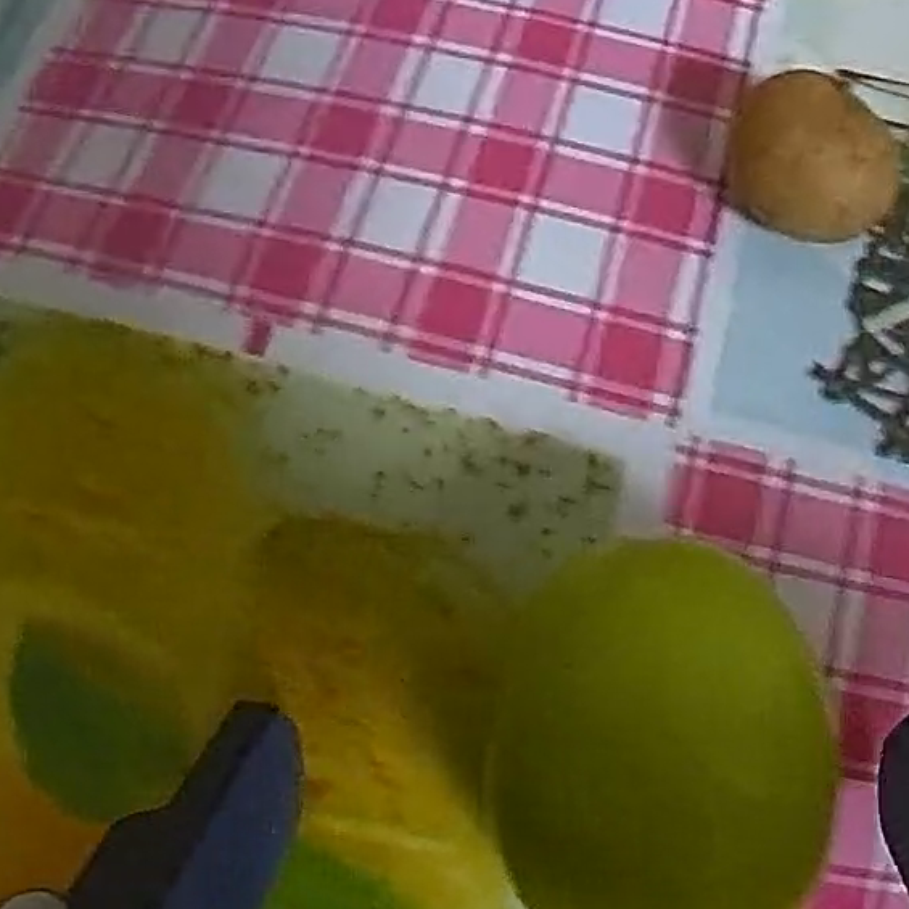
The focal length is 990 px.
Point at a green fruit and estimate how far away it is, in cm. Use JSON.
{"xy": [658, 777], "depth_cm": 8.7}
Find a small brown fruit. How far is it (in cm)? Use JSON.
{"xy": [810, 160], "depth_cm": 12.5}
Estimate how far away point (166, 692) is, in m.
0.115
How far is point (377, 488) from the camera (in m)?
0.126
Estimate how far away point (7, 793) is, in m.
0.108
